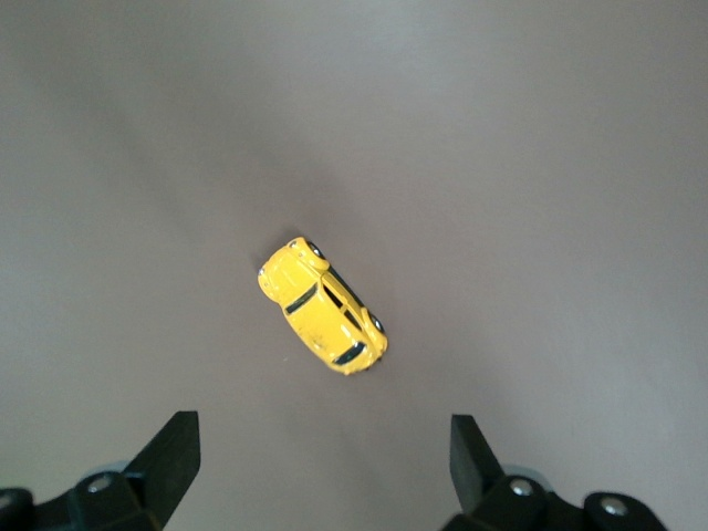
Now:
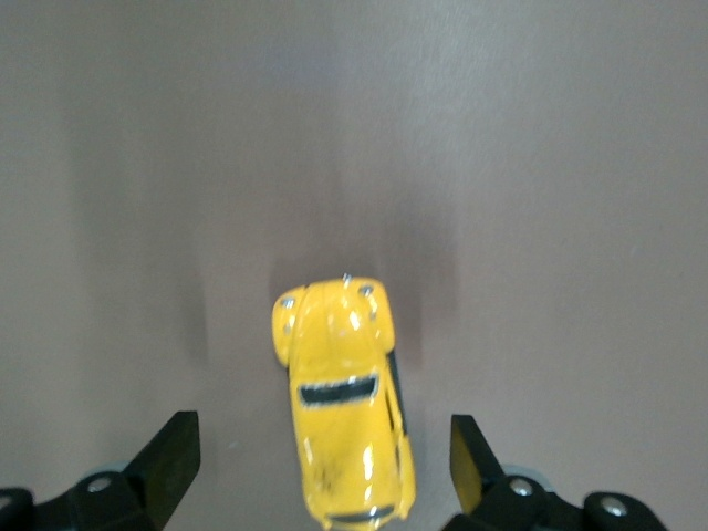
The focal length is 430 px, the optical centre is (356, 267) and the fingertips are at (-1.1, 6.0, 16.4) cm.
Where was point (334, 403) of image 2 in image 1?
[301, 305]
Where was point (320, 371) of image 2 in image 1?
[291, 295]
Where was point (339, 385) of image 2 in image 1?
[301, 297]
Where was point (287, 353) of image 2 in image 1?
[273, 295]
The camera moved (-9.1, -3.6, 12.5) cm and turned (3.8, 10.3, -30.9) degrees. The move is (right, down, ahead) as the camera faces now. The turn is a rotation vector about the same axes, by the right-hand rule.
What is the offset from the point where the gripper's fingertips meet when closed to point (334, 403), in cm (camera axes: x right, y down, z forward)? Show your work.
Match in image 1: (301, 305)
Lens distortion: small
Without the rotation = (301, 305) rotated by (-3.8, -10.3, 30.9) degrees = (203, 278)
Parallax in x = 203 - 334 = -131 px
Pixels from centre = 203 - 356 = -153 px
Depth = (focal length × move right - pixels from centre × move ahead) / parallax = (430 × (-9.1) - (-153) × 12.5) / (-131) = (-3913 - (-1912.5)) / (-131) = -2000.5 / (-131) = 15.3 cm
Right of the camera = (x - centre x) × depth / focal length = (334 - 356) × 15.3 / 430 = -0.8 cm
Down from the camera = (y - centre y) × depth / focal length = (403 - 267) × 15.3 / 430 = 4.8 cm
From the fingertips = (right, down, depth) - fingertips = (-0.8, 4.8, 15.3) - (-1.1, 6.0, 16.4) = (0.3, -1.2, -1.1) cm
Between the fingers? maybe
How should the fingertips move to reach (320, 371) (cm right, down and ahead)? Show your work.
Match in image 1: (291, 295)
Lens distortion: small
Without the rotation = (291, 295) rotated by (-3.8, -10.3, 30.9) degrees = (199, 264)
Parallax in x = 199 - 320 = -121 px
Pixels from centre = 199 - 356 = -157 px
Depth = (focal length × move right - pixels from centre × move ahead) / parallax = (430 × (-9.1) - (-157) × 12.5) / (-121) = (-3913 - (-1962.5)) / (-121) = -1950.5 / (-121) = 16.1 cm
Right of the camera = (x - centre x) × depth / focal length = (320 - 356) × 16.1 / 430 = -1.3 cm
Down from the camera = (y - centre y) × depth / focal length = (371 - 267) × 16.1 / 430 = 3.9 cm
From the fingertips = (right, down, depth) - fingertips = (-1.3, 3.9, 16.1) - (-1.1, 6.0, 16.4) = (-0.2, -2.1, -0.3) cm
Between the fingers? no
